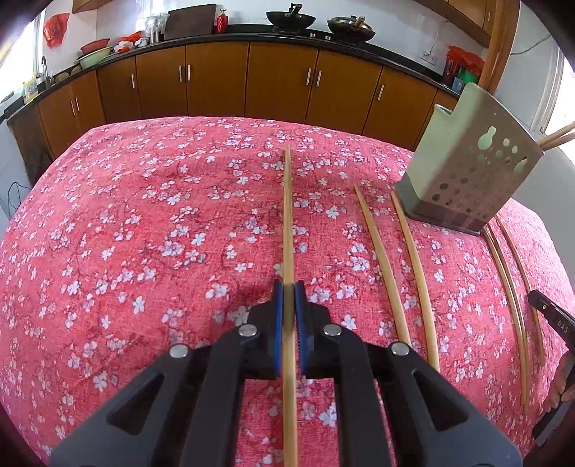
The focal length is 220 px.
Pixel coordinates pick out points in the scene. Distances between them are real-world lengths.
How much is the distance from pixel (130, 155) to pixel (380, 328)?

28.6 cm

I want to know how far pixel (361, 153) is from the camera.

24.7 cm

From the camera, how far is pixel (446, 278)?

14.7 cm

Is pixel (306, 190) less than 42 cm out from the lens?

yes

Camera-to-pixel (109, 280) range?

10.9 cm

